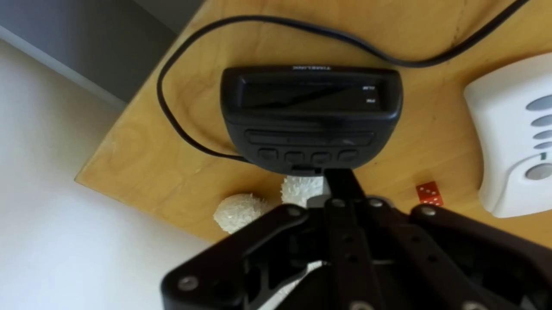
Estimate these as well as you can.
the black alarm clock radio near (310,122) width (mm)	64
sensor-to-red die distance (mm)	253
